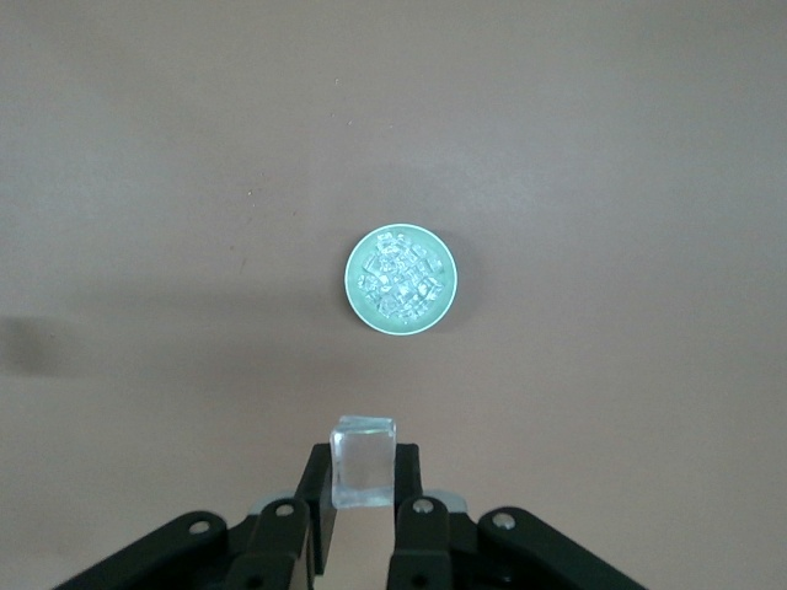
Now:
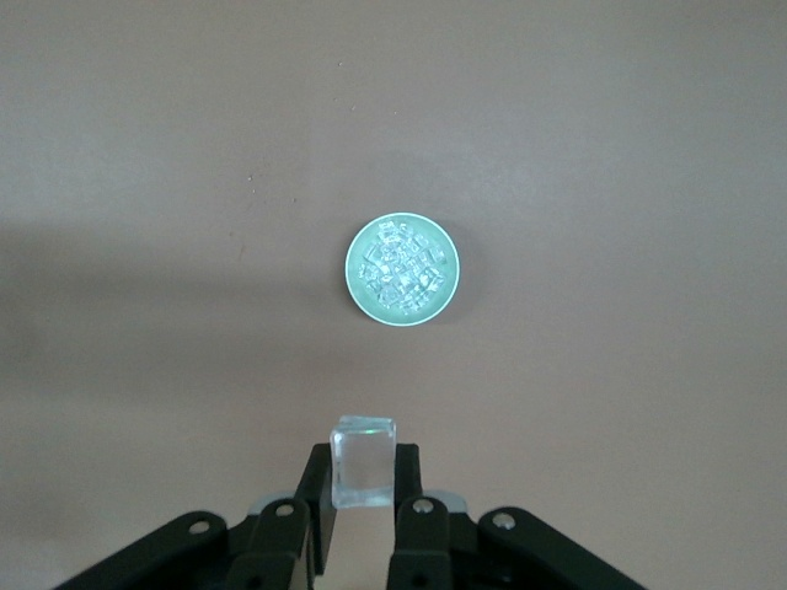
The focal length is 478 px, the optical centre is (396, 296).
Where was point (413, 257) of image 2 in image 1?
[411, 267]
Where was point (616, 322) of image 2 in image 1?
[612, 327]
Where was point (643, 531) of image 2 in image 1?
[644, 533]
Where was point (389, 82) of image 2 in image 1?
[384, 97]
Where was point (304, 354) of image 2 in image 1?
[305, 364]
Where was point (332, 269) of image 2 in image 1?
[332, 280]
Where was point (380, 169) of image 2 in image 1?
[377, 181]
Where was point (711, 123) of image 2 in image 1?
[699, 131]
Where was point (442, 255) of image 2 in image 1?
[439, 264]
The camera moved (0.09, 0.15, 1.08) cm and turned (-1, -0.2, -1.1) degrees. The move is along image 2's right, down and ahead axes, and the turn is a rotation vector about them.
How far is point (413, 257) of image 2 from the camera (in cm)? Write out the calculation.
In image 1: (411, 267)
Lens distortion: small
Without the rotation = (411, 267) rotated by (1, 0.2, 1.1) degrees = (413, 259)
Shift in y = 259 - 257 = 2 px, too small to triangulate
Estimated depth ≈ 58.5 cm
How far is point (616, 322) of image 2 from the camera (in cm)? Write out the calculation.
In image 1: (612, 327)
Lens distortion: small
Without the rotation = (612, 327) rotated by (1, 0.2, 1.1) degrees = (613, 323)
Shift in x = 613 - 616 = -3 px, too small to triangulate
Estimated depth ≈ 62.0 cm
